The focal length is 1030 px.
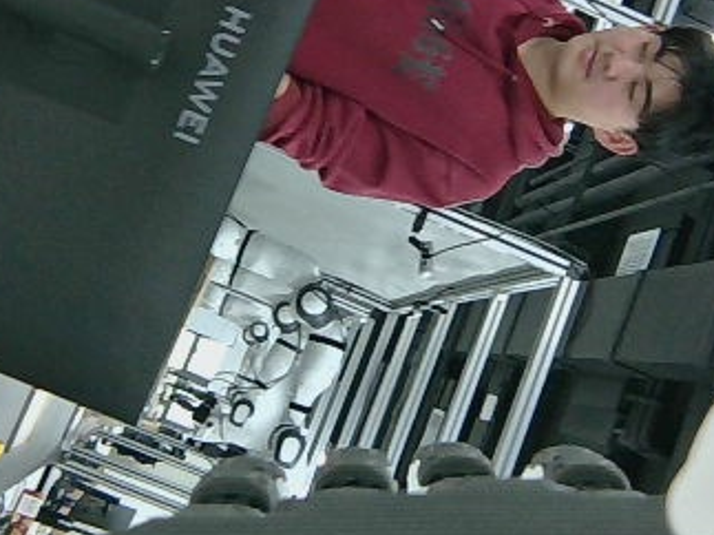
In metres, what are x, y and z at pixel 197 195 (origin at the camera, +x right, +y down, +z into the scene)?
(-0.119, -0.054, 0.767)

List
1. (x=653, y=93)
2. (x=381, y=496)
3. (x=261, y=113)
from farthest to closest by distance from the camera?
1. (x=653, y=93)
2. (x=261, y=113)
3. (x=381, y=496)

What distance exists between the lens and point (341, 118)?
150.4 centimetres

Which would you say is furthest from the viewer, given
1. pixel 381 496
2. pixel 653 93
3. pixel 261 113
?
pixel 653 93

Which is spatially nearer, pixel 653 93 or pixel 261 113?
pixel 261 113

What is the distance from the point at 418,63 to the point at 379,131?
0.120 m

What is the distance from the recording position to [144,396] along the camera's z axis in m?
0.781

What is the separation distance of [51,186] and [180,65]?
131mm

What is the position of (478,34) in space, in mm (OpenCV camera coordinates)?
(181, -348, 1512)

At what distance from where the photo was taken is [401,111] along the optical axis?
4.973 ft

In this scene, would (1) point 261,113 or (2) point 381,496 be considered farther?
(1) point 261,113

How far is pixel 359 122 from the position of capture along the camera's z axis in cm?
151.8

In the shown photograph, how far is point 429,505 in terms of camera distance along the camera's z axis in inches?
4.81

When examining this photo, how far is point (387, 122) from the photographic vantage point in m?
1.537

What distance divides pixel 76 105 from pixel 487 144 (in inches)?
35.73

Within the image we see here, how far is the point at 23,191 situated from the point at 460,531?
27.52 inches

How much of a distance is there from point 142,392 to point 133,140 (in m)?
0.189

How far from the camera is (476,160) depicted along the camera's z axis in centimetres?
157.2

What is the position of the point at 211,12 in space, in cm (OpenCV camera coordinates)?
(-10.9, -19.1, 75.5)

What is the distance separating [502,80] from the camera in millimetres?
1544

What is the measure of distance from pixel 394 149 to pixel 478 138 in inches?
5.09

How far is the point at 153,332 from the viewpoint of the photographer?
77.6cm
